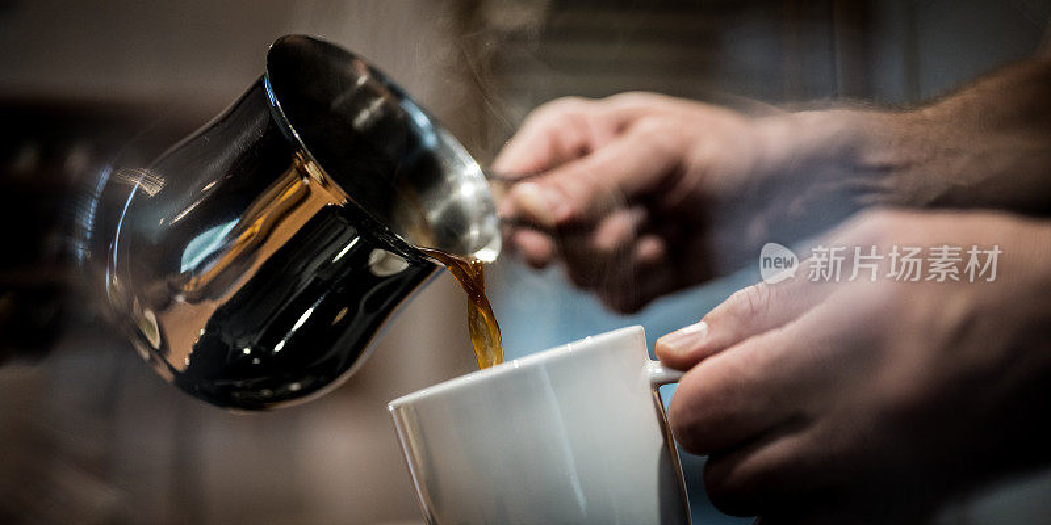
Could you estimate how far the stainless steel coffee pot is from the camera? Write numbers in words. forty centimetres
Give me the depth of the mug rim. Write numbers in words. thirty-four centimetres
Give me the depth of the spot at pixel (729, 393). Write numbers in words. thirty-five centimetres
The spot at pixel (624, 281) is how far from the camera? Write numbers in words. fifty centimetres
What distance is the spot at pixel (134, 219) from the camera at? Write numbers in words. forty-one centimetres
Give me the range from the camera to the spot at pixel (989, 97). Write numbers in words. thirty-four centimetres
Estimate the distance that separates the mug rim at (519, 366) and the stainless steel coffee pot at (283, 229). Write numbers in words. ten centimetres
